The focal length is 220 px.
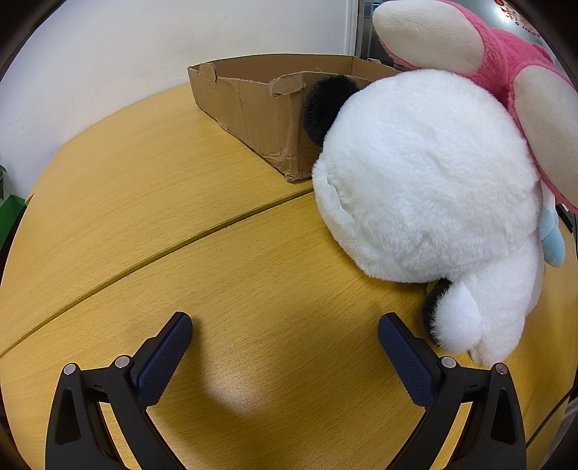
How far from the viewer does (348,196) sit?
0.099 meters

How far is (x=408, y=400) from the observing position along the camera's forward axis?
80mm

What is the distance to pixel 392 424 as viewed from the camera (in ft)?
0.239

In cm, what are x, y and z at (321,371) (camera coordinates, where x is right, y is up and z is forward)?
(1.7, -5.8, 9.2)

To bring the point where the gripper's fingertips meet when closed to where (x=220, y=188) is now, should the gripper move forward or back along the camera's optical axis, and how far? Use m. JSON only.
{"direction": "forward", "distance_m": 0.037}

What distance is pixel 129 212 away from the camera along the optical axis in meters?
0.155

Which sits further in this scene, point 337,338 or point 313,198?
point 313,198

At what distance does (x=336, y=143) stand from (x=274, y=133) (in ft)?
0.247

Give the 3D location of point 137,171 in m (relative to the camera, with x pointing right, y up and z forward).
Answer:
(-0.164, 0.085, 0.194)

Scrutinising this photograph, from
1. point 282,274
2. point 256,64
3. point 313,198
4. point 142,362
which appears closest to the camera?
point 142,362

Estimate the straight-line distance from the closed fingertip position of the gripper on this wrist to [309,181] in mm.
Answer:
100

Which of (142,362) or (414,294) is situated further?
(414,294)

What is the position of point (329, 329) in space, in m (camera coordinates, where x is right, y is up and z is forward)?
(0.022, -0.041, 0.105)

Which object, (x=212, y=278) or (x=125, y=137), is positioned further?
(x=125, y=137)

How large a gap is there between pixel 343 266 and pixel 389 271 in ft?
0.100

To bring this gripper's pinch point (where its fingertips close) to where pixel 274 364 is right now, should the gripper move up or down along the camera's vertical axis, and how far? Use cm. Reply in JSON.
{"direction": "down", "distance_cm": 2.0}

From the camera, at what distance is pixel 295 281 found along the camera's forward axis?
0.121 m

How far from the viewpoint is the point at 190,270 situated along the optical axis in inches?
4.88

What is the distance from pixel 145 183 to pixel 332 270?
189mm

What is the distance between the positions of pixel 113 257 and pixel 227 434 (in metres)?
0.139

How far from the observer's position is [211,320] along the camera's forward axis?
107 mm

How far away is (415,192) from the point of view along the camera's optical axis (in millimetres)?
73

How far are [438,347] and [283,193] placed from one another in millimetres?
148

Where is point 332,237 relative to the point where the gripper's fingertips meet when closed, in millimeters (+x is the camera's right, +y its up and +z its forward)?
(30, 42, 9)

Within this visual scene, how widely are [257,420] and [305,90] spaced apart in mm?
179

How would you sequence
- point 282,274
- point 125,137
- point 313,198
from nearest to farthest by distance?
point 282,274, point 313,198, point 125,137

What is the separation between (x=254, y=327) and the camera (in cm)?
10.6
